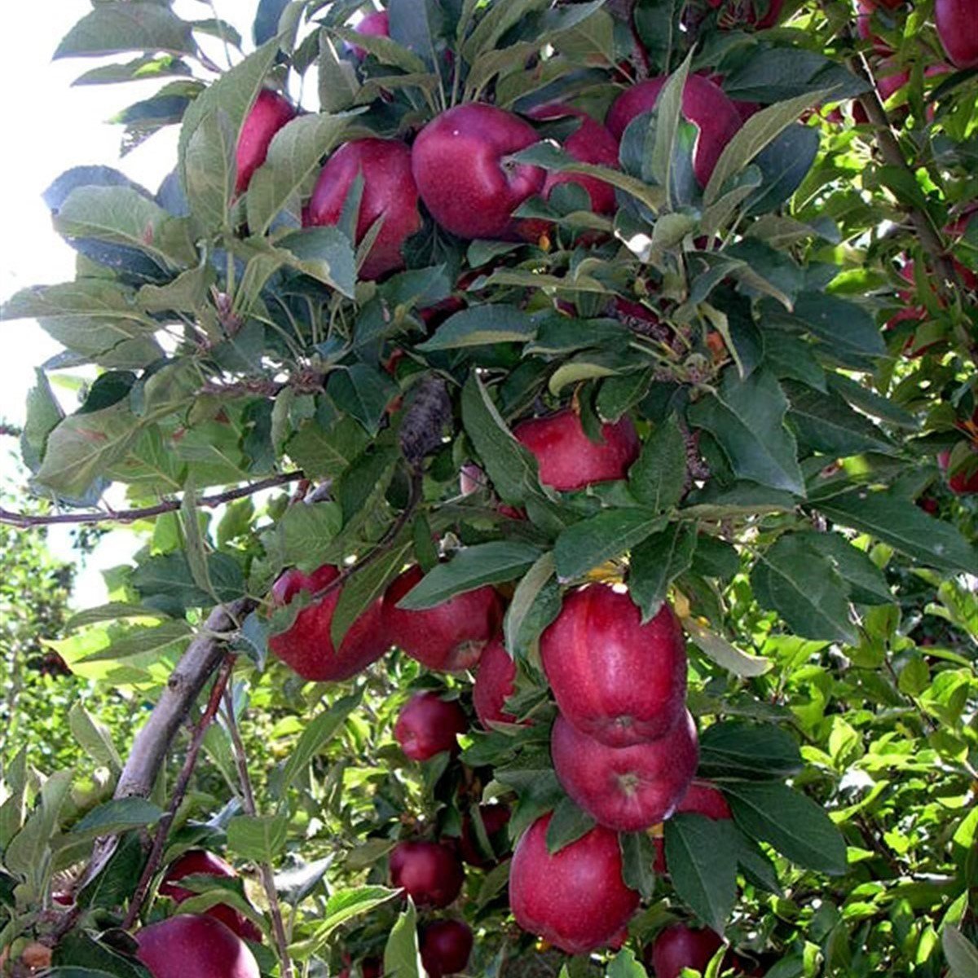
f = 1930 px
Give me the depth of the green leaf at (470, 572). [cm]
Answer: 99.0
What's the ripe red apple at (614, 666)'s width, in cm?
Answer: 7.6
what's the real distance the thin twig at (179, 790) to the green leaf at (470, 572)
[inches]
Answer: 8.4
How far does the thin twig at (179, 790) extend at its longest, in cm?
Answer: 15.7
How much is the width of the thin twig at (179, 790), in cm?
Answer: 0.7
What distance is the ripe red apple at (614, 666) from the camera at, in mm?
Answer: 989
